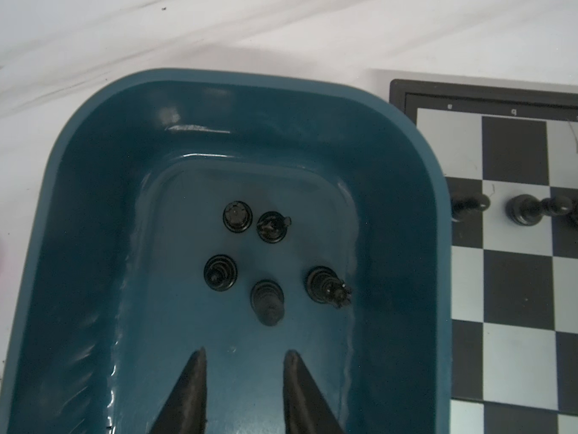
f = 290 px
Straight-line distance, the surface at column 88, row 383 to the surface at column 181, row 100? No need to be exact.

15 centimetres

Which object, the surface at column 382, row 432 or the surface at column 167, row 89, has more distance to the camera?

the surface at column 382, row 432

The teal bin near column 239, row 78 closer than the surface at column 88, row 383?

yes

Based on this photo, what's the distance between the surface at column 382, row 432 and the teal bin near column 239, row 78? No need to be exact.

16 centimetres

From the viewpoint of this shot, is the surface at column 242, row 353 under 7 centimetres away?

no

40 centimetres: is the surface at column 393, row 90 farther than that from the camera?

no

Camera-to-surface at column 181, row 100 range? No need to be exact.

13 centimetres

